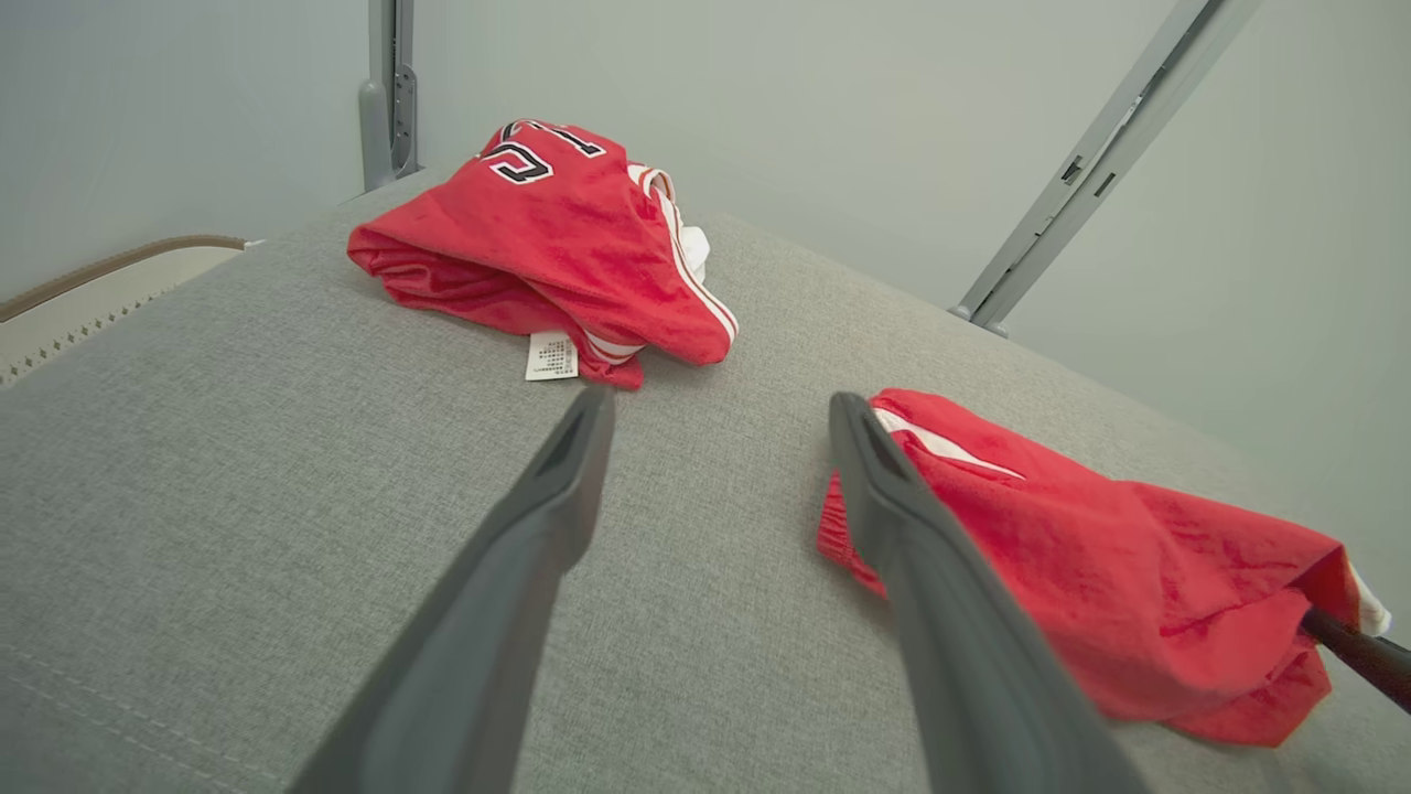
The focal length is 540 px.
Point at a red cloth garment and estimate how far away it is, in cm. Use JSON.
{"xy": [531, 249], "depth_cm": 25.2}
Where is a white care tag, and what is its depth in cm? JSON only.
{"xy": [551, 365], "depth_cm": 27.2}
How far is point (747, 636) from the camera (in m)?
0.216
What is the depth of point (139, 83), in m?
0.447
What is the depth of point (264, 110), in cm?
58.7
